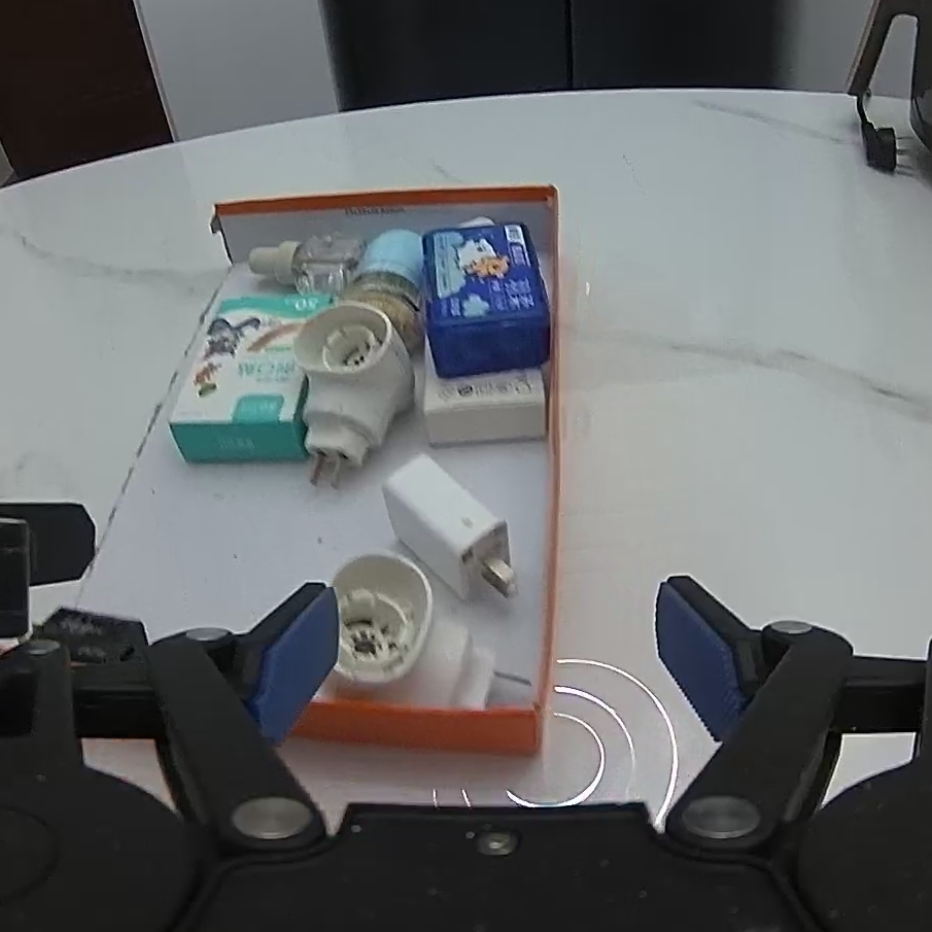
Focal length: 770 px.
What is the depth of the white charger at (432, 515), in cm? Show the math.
True size ≈ 6.8 cm
Edges: (388, 477), (512, 585)
Size in pixels = √((512 - 388)² + (585 - 477)²) = 164 px
Distance = focal length × true size / size in pixels = 770 × 6.8 / 164 = 31.9 cm
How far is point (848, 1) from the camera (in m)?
1.085
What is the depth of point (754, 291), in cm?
45.7
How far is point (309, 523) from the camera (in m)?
0.354
